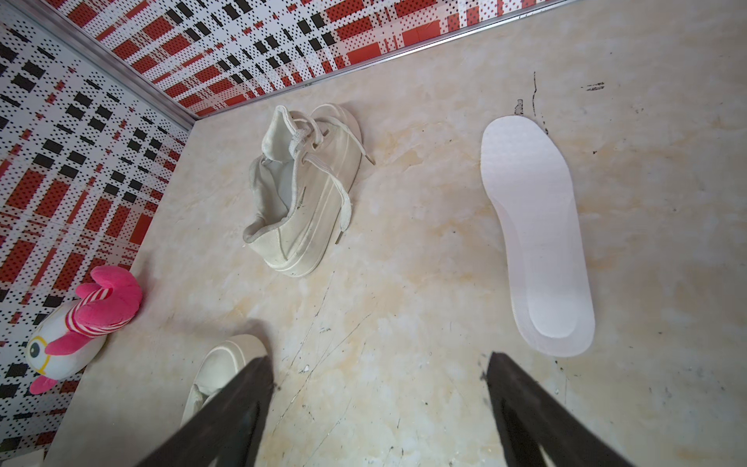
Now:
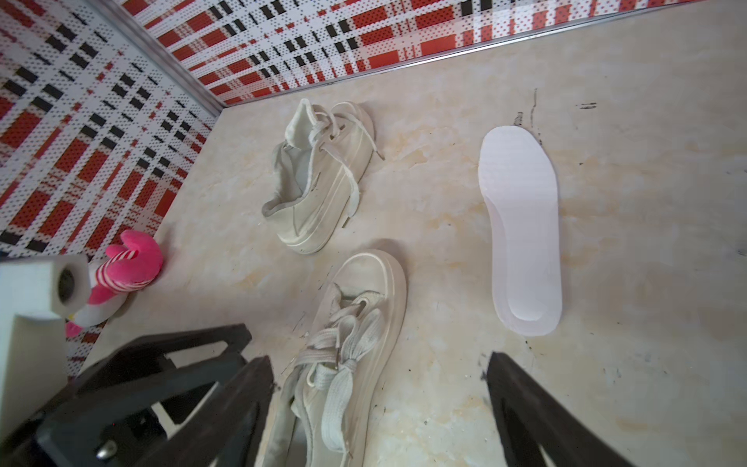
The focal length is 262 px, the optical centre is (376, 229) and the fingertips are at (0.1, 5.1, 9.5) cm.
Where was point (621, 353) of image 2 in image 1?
[667, 368]
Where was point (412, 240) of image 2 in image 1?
[414, 252]
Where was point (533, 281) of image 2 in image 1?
[557, 290]
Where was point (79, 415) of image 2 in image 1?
out of view
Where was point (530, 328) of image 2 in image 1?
[560, 347]
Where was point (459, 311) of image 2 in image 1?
[476, 331]
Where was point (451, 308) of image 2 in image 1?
[466, 328]
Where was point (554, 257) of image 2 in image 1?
[578, 261]
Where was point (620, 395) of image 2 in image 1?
[673, 419]
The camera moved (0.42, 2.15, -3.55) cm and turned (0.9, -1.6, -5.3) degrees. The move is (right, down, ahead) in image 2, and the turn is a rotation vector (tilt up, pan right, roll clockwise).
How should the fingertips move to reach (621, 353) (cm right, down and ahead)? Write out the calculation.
Same point in image 1: (667, 368)
Lens distortion: small
Corrected for the turn = (667, 368) rotated by (-0.9, 1.6, 5.3) degrees = (672, 406)
Parallax in y = 406 − 353 = 53 px
Pixels from centre = 406 − 229 = 177 px
Depth = (focal length × move down − pixels from centre × move ahead) ÷ parallax = (262 × 2.15 − 177 × (-3.55)) ÷ 53 = (563.3 − (-628.35)) ÷ 53 = 1191.65 ÷ 53 = 22.5 cm
Right of the camera ≈ 21.1 cm
Down from the camera ≈ 10.0 cm
From the fingertips = (right, down, depth) − fingertips = (21.1, 10.0, 22.5) − (0.1, 5.1, 9.5) = (21.0, 4.9, 13.0) cm
If I closed now, would that point be between the fingertips? no
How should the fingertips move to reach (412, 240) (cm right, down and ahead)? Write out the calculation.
Same point in image 1: (414, 252)
Lens distortion: small
Corrected for the turn = (414, 252) rotated by (-0.9, 1.6, 5.3) degrees = (419, 260)
Parallax in y = 260 − 240 = 20 px
Pixels from centre = 260 − 229 = 31 px
Depth = (focal length × move down − pixels from centre × move ahead) ÷ parallax = (262 × 2.15 − 31 × (-3.55)) ÷ 20 = (563.3 − (-110.05)) ÷ 20 = 673.35 ÷ 20 = 33.7 cm
Right of the camera = (x − centre x) × depth ÷ focal length = (412 − 376) × 33.7 ÷ 262 = 4.6 cm
Down from the camera = (y − centre y) × depth ÷ focal length = (240 − 229) × 33.7 ÷ 262 = 1.4 cm
From the fingertips = (right, down, depth) − fingertips = (4.6, 1.4, 33.7) − (0.1, 5.1, 9.5) = (4.5, -3.7, 24.2) cm
If I closed now, would that point be between the fingertips? no
